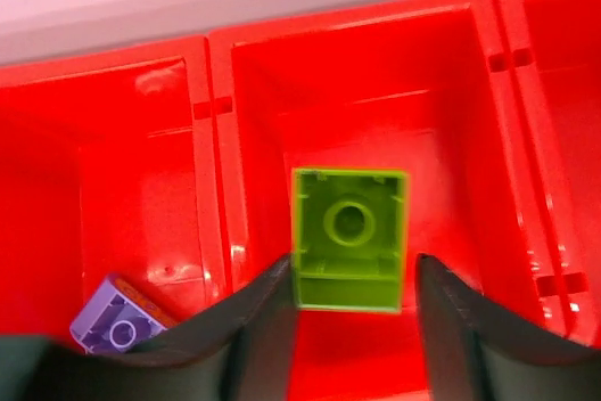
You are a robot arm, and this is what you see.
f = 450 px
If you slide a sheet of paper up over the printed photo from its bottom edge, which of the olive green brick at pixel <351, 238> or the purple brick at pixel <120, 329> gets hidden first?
the purple brick
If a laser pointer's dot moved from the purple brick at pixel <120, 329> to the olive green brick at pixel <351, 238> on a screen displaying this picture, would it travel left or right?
right
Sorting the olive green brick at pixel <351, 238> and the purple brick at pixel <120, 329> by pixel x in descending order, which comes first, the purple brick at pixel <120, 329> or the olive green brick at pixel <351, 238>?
the olive green brick
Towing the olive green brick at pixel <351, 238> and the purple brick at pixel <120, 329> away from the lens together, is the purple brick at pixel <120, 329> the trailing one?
no
